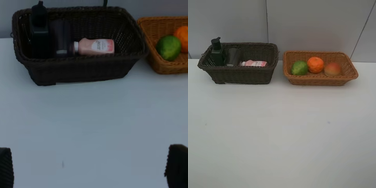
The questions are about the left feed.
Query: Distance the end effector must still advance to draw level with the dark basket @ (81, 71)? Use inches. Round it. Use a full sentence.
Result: The axial distance from the jaws to the dark basket @ (81, 71) is 16 in.
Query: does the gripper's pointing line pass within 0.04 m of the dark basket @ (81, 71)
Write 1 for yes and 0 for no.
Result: 0
